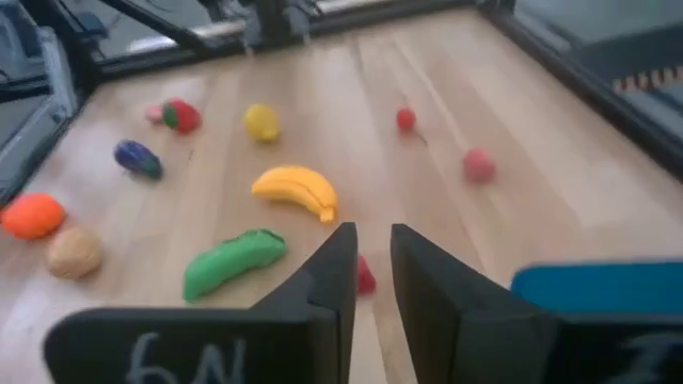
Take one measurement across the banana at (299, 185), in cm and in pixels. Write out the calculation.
Actual size ≈ 3.6 cm
Edge pixels: (293, 201), (307, 167)
Size in the image = √((307 − 293)² + (201 − 167)²) = 37 px
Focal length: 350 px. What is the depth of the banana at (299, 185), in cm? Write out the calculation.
Distance = focal length × actual size ÷ size in the image = 350 × 3.6 ÷ 37 = 34.1 cm
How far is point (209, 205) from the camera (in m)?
0.379
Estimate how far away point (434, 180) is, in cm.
35.4
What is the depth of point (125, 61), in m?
0.670
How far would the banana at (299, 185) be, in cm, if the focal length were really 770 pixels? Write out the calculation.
Distance = focal length × actual size ÷ size in the image = 770 × 3.6 ÷ 37 = 74.9 cm
